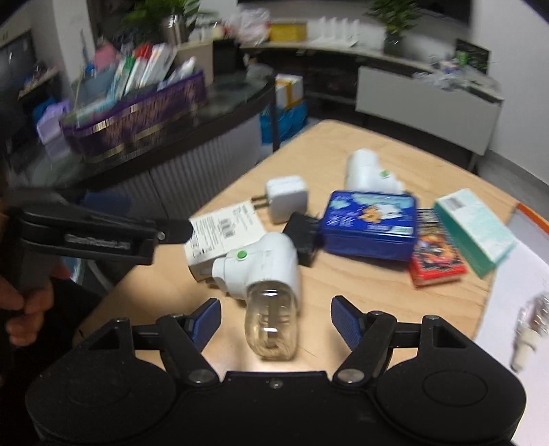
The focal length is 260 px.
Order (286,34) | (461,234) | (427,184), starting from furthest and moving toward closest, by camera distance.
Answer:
1. (286,34)
2. (427,184)
3. (461,234)

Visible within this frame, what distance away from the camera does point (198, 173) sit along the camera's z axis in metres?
0.467

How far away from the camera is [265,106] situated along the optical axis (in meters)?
0.434

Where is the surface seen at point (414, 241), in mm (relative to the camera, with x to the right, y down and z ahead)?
(119, 1, 198)

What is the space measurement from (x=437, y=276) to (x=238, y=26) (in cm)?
152.3

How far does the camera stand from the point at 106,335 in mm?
68

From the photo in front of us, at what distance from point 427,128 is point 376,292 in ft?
3.270

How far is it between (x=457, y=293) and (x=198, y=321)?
0.239m

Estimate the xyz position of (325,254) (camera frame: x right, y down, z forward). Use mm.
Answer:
(47, 13, 244)

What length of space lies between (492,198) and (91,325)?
1.852 ft

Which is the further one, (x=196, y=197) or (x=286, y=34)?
(x=286, y=34)

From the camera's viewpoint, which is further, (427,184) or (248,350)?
(427,184)

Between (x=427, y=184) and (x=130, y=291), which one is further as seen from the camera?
(x=427, y=184)

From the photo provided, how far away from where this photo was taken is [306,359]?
0.181 meters

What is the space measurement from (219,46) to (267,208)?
522 millimetres

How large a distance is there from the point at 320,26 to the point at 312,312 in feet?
5.165

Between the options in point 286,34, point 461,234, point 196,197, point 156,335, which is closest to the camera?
point 156,335

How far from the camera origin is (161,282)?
23.6cm

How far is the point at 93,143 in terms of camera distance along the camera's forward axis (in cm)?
27.7

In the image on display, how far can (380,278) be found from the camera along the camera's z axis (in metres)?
0.222

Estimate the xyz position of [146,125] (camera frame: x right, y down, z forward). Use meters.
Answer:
(-0.197, -0.173, 0.320)

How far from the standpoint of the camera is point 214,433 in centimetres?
3.9

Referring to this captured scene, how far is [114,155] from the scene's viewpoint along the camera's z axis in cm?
30.4
